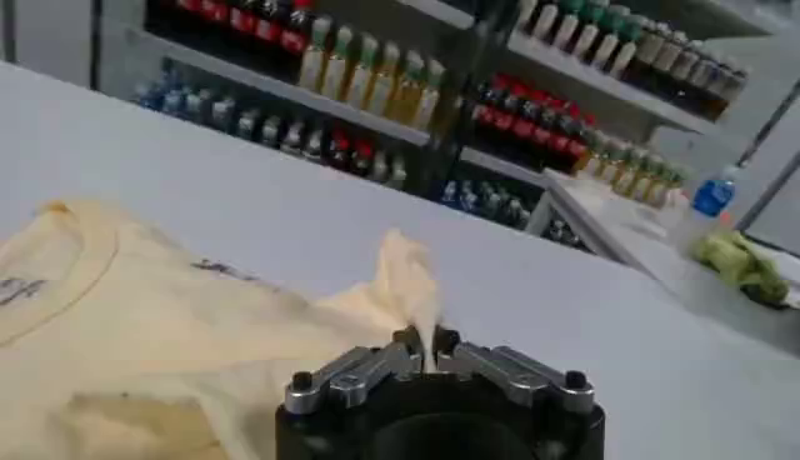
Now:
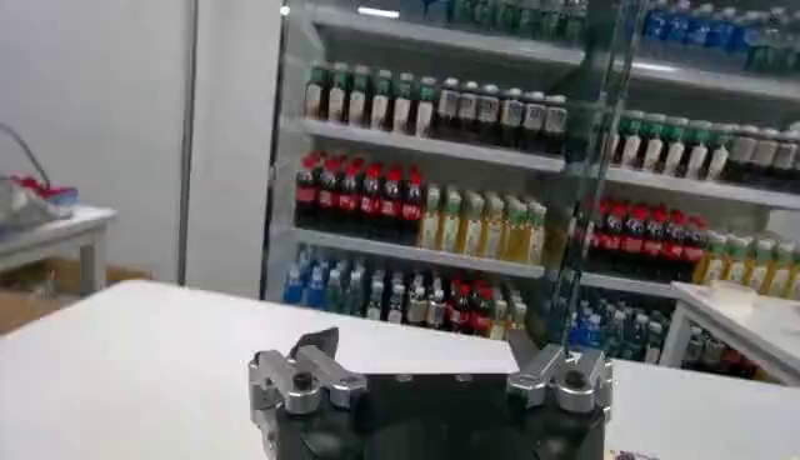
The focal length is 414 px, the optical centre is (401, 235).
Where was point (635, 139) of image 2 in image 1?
[553, 9]
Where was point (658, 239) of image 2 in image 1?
[548, 127]
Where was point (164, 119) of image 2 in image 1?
out of view
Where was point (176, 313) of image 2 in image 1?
out of view
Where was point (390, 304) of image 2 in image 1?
hidden
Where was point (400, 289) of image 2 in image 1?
[271, 132]
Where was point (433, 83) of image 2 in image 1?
out of view
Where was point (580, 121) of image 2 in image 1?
out of view
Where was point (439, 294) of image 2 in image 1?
[314, 145]
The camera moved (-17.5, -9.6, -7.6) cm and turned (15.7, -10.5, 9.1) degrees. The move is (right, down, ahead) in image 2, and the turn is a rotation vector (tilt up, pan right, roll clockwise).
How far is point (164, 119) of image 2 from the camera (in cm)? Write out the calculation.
Match in image 1: out of view, so can't triangulate
Depth ≈ 194.6 cm
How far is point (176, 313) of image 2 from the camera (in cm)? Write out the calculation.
Match in image 1: out of view, so can't triangulate
Depth ≈ 57.7 cm
